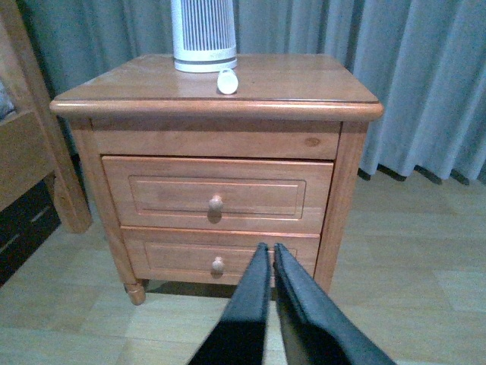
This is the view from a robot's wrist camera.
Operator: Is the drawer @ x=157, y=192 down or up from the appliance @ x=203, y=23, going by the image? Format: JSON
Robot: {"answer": "down"}
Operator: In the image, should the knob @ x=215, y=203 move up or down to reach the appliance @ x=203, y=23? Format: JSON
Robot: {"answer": "up"}
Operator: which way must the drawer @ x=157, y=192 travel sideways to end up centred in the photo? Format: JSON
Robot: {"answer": "right"}
